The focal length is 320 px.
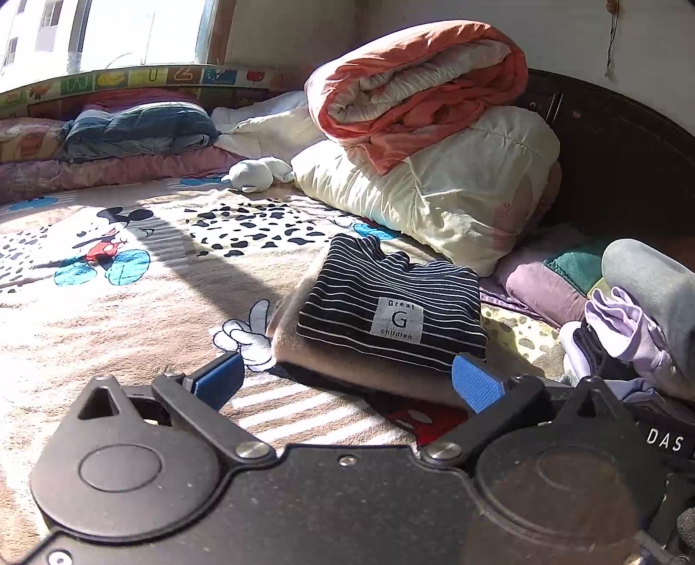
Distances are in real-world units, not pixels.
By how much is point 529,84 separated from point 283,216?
870 mm

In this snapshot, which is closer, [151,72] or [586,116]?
[586,116]

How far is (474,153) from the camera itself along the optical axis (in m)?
0.587

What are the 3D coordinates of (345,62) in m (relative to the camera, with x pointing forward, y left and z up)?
(0.619, 0.010, 0.495)

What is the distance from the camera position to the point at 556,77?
70.2cm

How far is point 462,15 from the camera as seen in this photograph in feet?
3.047

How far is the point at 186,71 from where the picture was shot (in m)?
1.081

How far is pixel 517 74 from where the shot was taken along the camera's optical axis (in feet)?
2.004

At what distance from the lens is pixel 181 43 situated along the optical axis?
107.2 cm

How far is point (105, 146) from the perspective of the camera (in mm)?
746

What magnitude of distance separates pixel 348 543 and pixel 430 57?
2.699 feet

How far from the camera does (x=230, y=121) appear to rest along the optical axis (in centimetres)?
111.9

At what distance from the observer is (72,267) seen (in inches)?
15.35

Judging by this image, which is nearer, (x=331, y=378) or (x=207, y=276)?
(x=331, y=378)

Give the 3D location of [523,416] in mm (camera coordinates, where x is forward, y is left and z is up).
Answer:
(73, -47, -37)

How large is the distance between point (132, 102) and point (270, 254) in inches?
42.81

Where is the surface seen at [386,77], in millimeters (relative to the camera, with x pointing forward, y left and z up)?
(640, -86, 466)

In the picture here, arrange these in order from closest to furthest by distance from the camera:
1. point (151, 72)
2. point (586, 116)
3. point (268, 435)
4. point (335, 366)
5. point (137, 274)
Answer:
1. point (268, 435)
2. point (335, 366)
3. point (137, 274)
4. point (586, 116)
5. point (151, 72)

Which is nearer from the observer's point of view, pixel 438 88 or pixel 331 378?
pixel 331 378

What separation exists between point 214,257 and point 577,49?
1182 millimetres

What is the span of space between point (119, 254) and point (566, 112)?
1145 mm

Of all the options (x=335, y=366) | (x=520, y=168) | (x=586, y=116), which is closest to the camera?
(x=335, y=366)

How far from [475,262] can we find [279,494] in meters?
0.575
